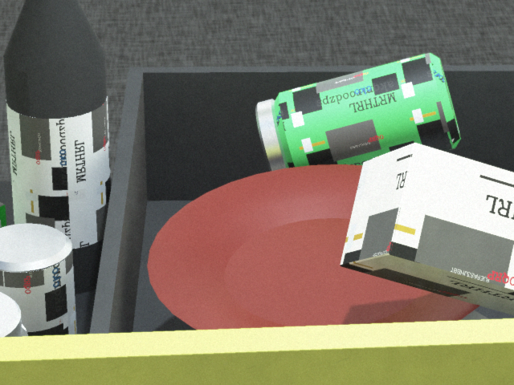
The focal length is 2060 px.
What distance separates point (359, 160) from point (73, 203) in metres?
0.22

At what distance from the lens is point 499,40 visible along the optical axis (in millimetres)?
4275

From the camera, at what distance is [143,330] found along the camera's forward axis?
1.54 metres

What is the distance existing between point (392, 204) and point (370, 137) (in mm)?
275

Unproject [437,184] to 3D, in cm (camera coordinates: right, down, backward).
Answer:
(11.1, -0.5, -126.9)

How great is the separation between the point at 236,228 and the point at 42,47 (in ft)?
0.64

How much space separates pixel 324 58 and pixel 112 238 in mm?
2802

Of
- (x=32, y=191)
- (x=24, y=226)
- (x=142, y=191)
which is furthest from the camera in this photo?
(x=142, y=191)

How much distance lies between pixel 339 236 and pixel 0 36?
9.577 ft

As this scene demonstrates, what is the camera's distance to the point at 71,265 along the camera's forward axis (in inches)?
55.48

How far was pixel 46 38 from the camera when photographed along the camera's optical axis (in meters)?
1.51

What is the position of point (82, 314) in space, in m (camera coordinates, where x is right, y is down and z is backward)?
(-0.133, 0.093, -1.565)

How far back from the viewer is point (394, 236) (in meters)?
1.26

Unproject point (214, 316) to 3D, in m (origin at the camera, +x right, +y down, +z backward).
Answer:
(-0.029, 0.083, -1.381)

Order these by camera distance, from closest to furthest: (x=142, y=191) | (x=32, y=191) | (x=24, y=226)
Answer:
(x=24, y=226), (x=32, y=191), (x=142, y=191)

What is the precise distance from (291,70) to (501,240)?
441 mm

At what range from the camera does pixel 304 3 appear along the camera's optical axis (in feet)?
14.67

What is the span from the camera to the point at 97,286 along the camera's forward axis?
4.452 feet

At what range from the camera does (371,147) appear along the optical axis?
1549 mm

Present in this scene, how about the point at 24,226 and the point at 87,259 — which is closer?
the point at 24,226

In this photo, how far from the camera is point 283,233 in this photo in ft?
4.88

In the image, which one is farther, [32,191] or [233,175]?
[233,175]

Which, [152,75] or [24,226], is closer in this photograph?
[24,226]
